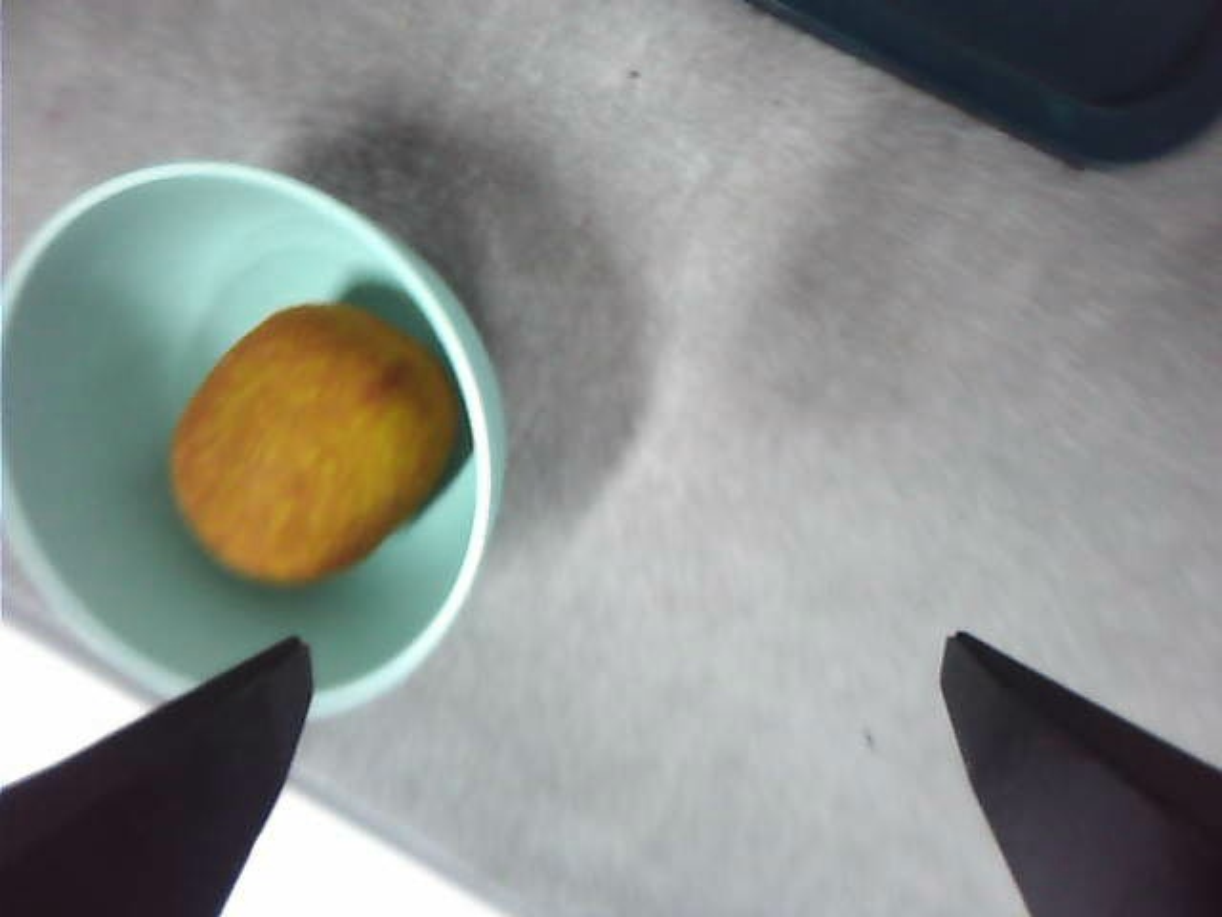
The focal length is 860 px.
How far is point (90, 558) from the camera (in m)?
0.21
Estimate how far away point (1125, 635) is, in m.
0.21
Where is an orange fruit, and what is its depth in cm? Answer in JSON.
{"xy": [310, 440], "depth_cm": 19.4}
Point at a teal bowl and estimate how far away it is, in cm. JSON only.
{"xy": [115, 251], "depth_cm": 19.3}
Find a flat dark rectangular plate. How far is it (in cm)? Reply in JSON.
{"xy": [1041, 65], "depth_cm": 18.9}
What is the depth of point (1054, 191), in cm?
19.7
